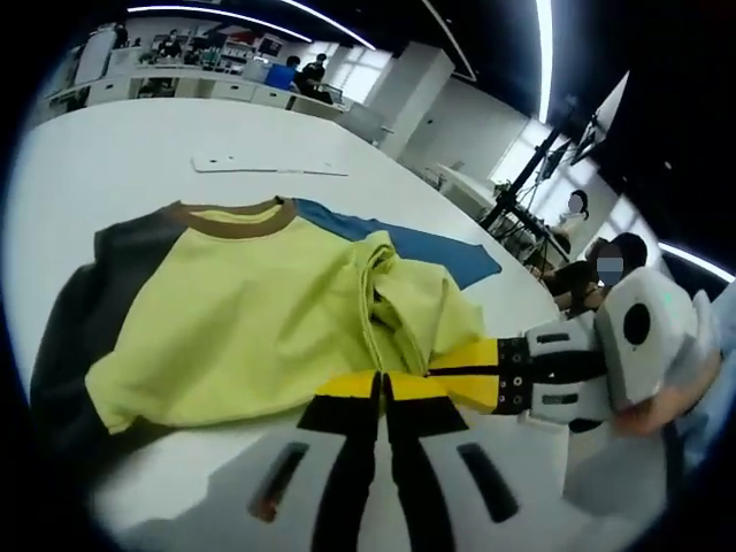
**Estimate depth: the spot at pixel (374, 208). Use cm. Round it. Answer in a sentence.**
The camera is separated from the spot at pixel (374, 208) by 38 centimetres.

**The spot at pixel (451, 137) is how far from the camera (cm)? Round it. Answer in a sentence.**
The estimated depth of the spot at pixel (451, 137) from the camera is 409 centimetres.

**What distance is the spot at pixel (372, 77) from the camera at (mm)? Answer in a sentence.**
Measured from the camera, the spot at pixel (372, 77) is 3920 millimetres away.

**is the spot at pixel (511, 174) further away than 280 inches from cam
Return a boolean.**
false

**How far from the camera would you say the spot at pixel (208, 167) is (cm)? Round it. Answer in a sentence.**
Along the camera's viewing axis, the spot at pixel (208, 167) is 23 centimetres out.

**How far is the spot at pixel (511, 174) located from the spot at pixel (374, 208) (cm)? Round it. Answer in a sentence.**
The actual distance between the spot at pixel (511, 174) and the spot at pixel (374, 208) is close to 457 centimetres.

